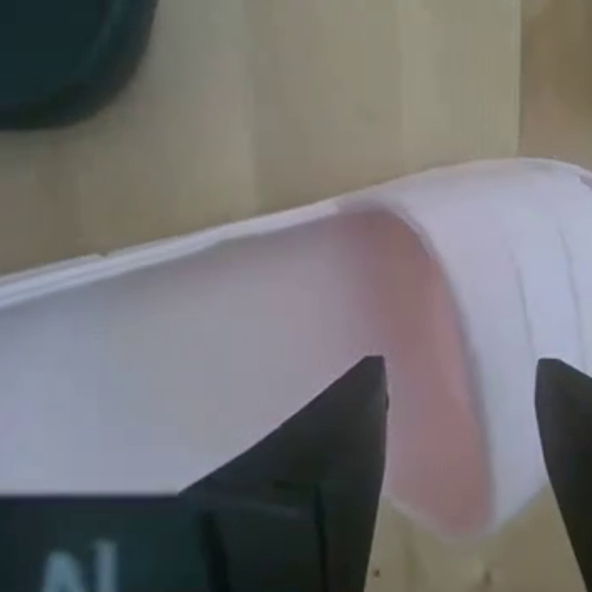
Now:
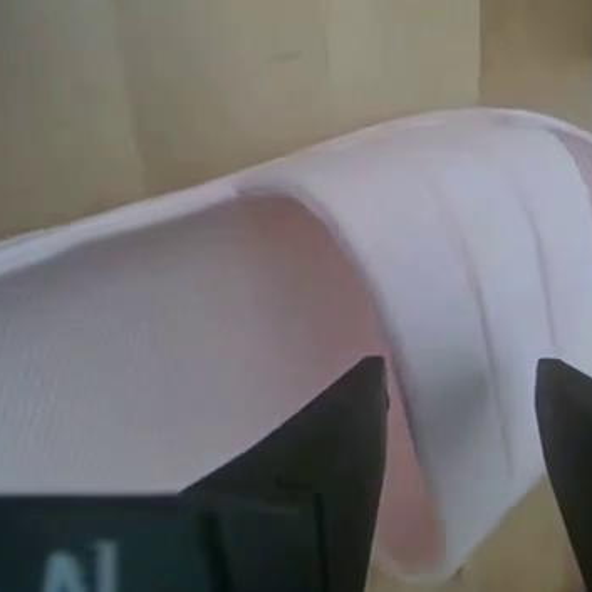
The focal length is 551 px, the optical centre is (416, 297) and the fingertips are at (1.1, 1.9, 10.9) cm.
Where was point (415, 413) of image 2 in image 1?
[481, 398]
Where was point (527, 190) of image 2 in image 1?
[561, 219]
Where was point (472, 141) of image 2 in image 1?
[517, 180]
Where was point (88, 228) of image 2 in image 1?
[224, 233]
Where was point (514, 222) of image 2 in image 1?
[550, 243]
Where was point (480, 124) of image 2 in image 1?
[527, 169]
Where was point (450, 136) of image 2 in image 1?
[499, 175]
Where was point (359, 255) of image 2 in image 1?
[443, 260]
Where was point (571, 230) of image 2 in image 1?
out of view
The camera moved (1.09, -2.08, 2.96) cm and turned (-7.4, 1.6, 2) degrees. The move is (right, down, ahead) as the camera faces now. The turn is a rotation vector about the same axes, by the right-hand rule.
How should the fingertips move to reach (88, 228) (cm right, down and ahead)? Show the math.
Same point in image 1: (224, 233)
Lens distortion: small
Corrected for the turn = (224, 233) rotated by (7.4, -1.6, -2) degrees = (198, 166)
Disparity in x = 198 - 88 = 110 px
Pixels from centre = 198 - 416 = -218 px
Depth = (focal length * move right - pixels from centre * move ahead) / disparity = (551 * 1.09 - (-218) * 2.96) / 110 = (600.59 - (-645.28)) / 110 = 1245.87 / 110 = 11.3 cm
Right of the camera = (x - centre x) * depth / focal length = (88 - 416) * 11.3 / 551 = -6.7 cm
Down from the camera = (y - centre y) * depth / focal length = (228 - 297) * 11.3 / 551 = -1.4 cm
Offset = (right, down, depth) - fingertips = (-6.7, -1.4, 11.3) - (1.1, 1.9, 10.9) = (-7.8, -3.3, 0.4) cm
Between the fingers? no
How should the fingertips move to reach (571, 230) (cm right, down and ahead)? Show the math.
Same point in image 1: out of view, so can't triangulate
Depth: about 13.4 cm
Right of the camera = (x - centre x) * depth / focal length = (571 - 416) * 13.4 / 551 = 3.8 cm
Down from the camera = (y - centre y) * depth / focal length = (230 - 297) * 13.4 / 551 = -1.6 cm
Offset = (right, down, depth) - fingertips = (3.8, -1.6, 13.4) - (1.1, 1.9, 10.9) = (2.7, -3.5, 2.5) cm
Between the fingers? no
